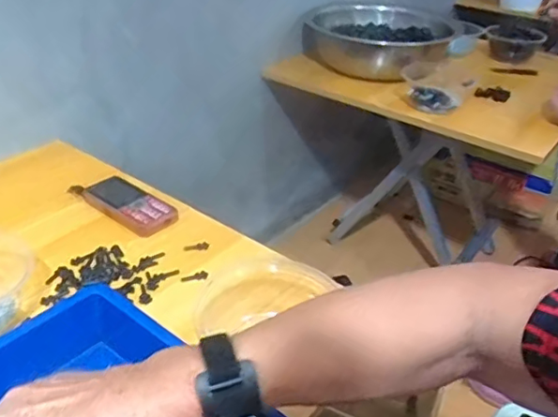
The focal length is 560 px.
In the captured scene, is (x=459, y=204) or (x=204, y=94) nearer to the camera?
(x=204, y=94)

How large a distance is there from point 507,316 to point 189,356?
0.191 m

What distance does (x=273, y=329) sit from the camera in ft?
1.178

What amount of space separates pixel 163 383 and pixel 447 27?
3.758 ft

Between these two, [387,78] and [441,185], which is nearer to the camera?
[387,78]

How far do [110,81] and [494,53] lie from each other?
0.894 metres

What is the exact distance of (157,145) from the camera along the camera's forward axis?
3.527 feet

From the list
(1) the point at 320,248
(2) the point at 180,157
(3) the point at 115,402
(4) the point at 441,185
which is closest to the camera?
(3) the point at 115,402

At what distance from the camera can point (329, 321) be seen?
34.7 centimetres

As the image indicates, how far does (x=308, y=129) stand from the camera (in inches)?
69.43

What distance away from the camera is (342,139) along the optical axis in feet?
5.775

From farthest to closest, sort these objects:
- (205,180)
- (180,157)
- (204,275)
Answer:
(205,180)
(180,157)
(204,275)

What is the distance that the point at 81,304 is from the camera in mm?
500

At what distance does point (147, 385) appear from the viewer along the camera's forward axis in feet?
1.097

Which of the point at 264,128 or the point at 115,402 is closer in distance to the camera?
the point at 115,402

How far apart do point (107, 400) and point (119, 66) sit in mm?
729

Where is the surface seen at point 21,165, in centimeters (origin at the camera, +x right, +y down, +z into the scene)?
(-36.5, -6.1, 78.2)

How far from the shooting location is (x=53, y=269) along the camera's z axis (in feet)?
2.020

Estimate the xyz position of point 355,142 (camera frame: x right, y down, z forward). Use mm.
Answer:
(244, -209, 1764)

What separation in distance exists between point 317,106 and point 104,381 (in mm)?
1360

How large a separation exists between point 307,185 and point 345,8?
1.662 ft

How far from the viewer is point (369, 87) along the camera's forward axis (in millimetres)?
1166

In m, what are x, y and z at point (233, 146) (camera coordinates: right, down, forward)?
(-0.110, -0.148, 1.322)
